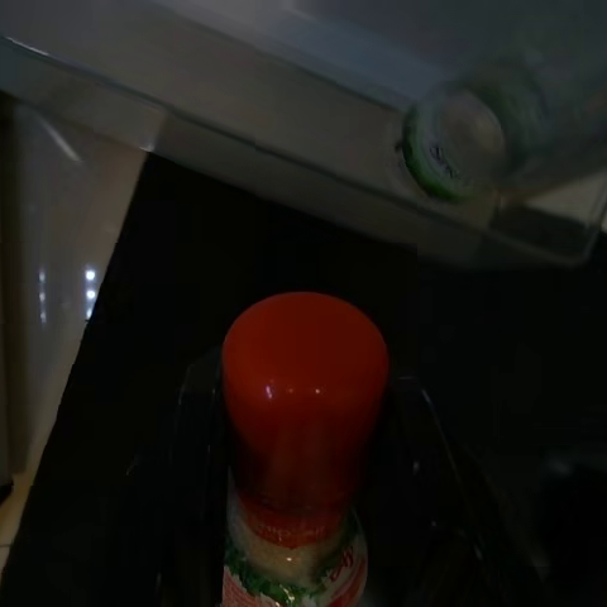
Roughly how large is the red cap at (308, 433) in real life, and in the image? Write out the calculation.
Real span ≈ 3.7 cm
Edge pixels: (302, 292), (312, 517)
Apparent span = √((312 − 302)² + (517 − 292)²) = 225 px
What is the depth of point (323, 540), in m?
0.09
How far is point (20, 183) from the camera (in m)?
0.57
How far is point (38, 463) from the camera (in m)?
0.56
